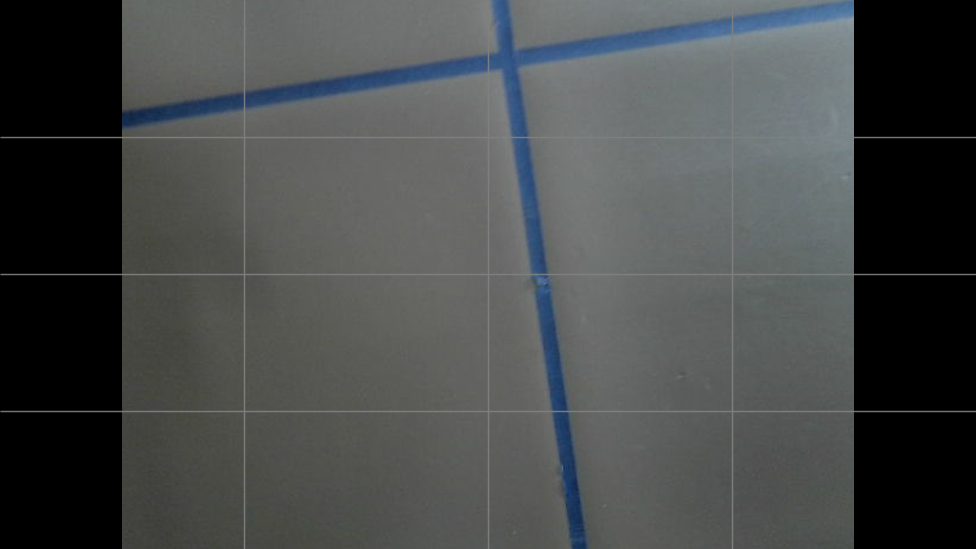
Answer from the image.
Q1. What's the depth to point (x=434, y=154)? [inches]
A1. Around 12.9 in

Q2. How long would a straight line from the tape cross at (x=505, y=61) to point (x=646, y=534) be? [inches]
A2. Around 11.9 in

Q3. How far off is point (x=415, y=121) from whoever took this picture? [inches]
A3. Around 12.9 in

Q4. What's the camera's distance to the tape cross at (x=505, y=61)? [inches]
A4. Around 12.8 in

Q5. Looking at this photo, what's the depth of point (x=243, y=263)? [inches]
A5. Around 13.2 in

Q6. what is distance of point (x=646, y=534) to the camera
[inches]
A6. Around 13.6 in

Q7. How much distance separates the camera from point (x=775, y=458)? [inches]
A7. Around 13.4 in

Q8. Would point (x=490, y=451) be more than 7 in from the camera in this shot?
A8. Yes

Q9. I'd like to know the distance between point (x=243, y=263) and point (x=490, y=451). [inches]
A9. Around 7.5 in

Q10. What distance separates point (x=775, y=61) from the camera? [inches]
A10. Around 12.7 in

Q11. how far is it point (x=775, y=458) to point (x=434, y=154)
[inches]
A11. Around 11.0 in

